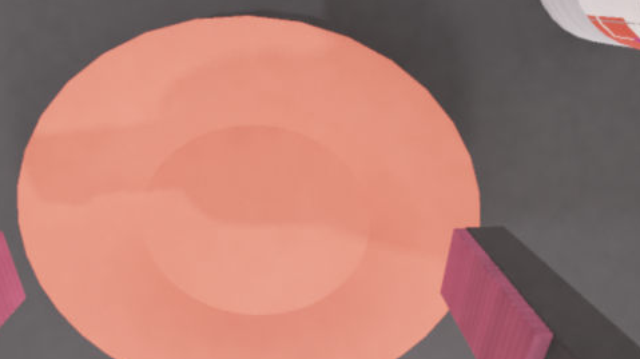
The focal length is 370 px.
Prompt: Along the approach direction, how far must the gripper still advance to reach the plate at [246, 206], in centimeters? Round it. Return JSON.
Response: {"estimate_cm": 5}

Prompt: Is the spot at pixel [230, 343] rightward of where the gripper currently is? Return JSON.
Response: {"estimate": false}

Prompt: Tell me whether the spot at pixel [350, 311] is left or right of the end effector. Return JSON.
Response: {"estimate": "right"}

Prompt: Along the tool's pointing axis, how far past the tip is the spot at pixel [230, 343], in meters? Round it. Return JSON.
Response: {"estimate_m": 0.05}

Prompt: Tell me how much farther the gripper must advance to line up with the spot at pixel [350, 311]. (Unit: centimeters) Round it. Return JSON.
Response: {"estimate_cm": 5}

